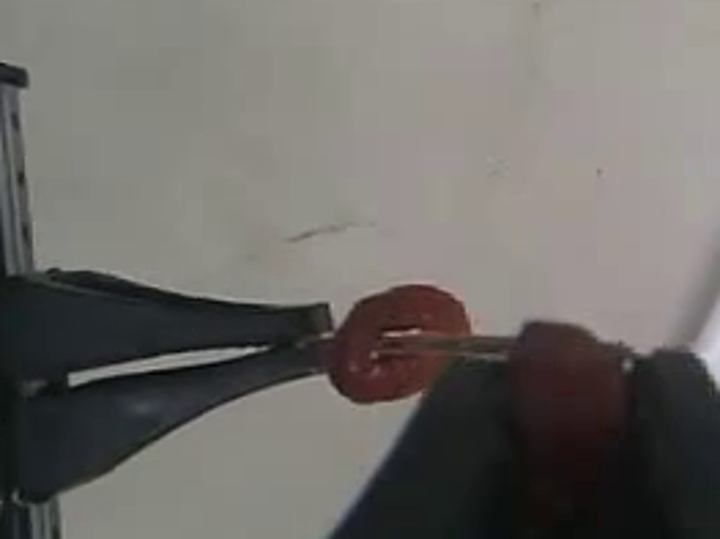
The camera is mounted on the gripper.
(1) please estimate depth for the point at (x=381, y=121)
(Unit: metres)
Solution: About 0.534 m.
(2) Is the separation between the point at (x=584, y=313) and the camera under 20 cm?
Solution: No.
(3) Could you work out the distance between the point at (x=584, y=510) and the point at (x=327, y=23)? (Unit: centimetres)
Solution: About 49.4 cm.
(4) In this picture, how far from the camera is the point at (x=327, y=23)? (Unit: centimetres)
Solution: About 57.9 cm.
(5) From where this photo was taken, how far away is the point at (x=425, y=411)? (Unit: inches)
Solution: About 4.3 in.
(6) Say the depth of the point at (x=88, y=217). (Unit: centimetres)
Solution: About 74.7 cm.
